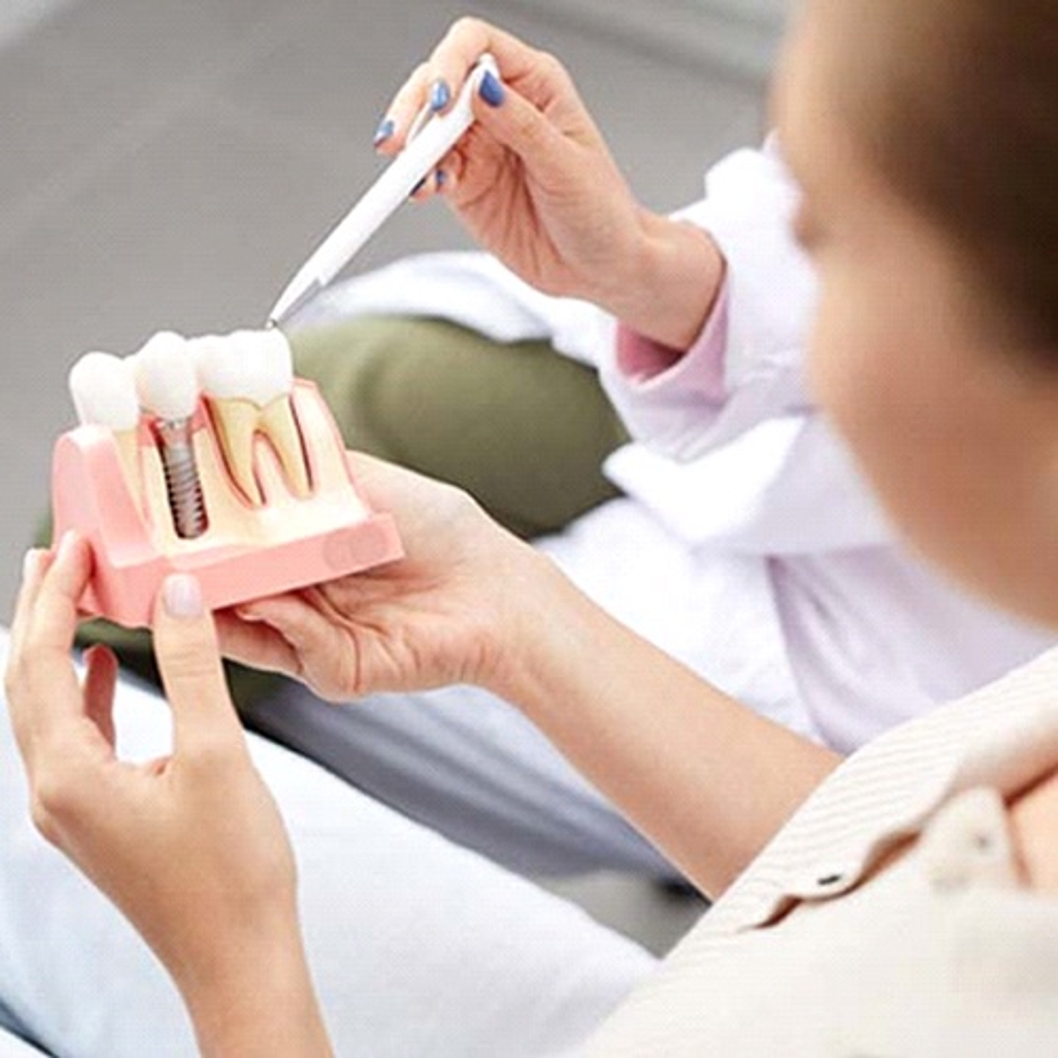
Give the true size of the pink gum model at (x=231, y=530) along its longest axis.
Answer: 0.100m.
